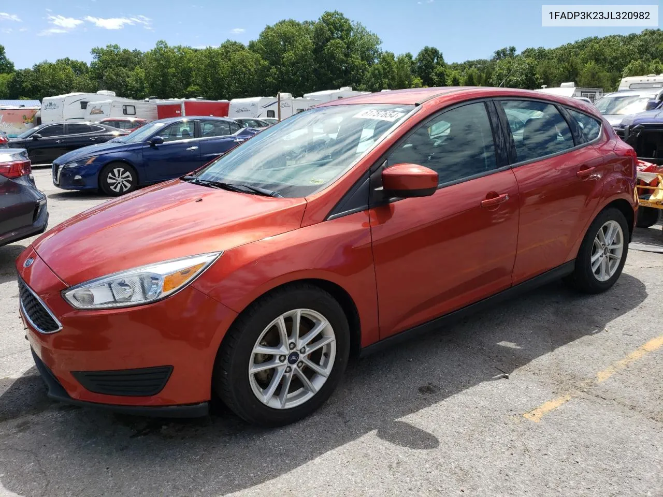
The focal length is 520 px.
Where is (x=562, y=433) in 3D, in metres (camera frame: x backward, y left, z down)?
(-2.52, -1.12, 0.89)

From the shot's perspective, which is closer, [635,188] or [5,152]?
[635,188]

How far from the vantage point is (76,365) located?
2240 millimetres

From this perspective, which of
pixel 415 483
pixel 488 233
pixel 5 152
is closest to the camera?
pixel 415 483

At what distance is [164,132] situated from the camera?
34.3ft

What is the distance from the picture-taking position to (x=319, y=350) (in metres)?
2.64

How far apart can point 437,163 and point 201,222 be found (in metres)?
1.40

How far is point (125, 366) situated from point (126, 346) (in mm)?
97

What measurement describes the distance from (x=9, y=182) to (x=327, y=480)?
14.7 ft

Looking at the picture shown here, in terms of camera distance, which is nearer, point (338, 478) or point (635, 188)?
point (338, 478)

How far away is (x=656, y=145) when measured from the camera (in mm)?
6922

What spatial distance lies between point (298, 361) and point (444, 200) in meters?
1.22

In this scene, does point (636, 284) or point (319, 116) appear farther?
point (636, 284)

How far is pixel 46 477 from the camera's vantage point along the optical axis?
7.33 feet

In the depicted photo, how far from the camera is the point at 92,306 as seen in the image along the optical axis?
2.19m

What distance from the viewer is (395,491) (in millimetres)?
2137

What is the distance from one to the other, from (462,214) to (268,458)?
1680 millimetres

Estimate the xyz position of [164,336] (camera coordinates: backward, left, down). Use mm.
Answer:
(-2178, 696, 368)

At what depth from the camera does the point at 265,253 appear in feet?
7.63

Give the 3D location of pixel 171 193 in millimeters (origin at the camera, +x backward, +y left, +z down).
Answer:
(-3135, 961, -331)

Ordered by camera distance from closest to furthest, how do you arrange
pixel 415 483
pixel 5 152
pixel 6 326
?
pixel 415 483 → pixel 6 326 → pixel 5 152

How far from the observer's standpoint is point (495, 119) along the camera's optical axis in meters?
3.37

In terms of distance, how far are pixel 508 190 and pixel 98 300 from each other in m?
2.39
